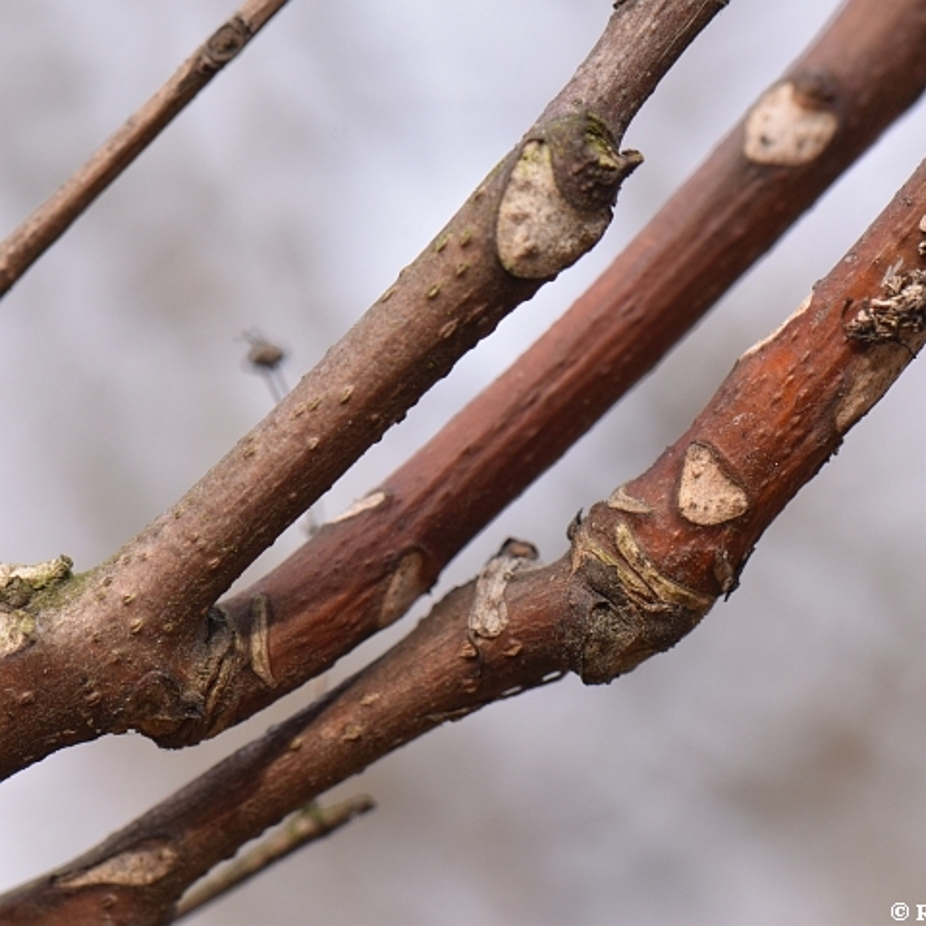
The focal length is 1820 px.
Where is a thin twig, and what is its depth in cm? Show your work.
Location: (274, 849)
Opposite edges: (174, 909), (367, 795)
Size in pixels = √((367 − 174)² + (909 − 795)²) = 224 px
Actual size ≈ 1.8 cm
Distance from the camera = focal length × actual size / size in pixels = 1820 × 1.8 / 224 = 14.6 cm
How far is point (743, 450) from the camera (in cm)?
11.4
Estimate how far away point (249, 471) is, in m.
0.11
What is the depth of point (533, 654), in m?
0.12
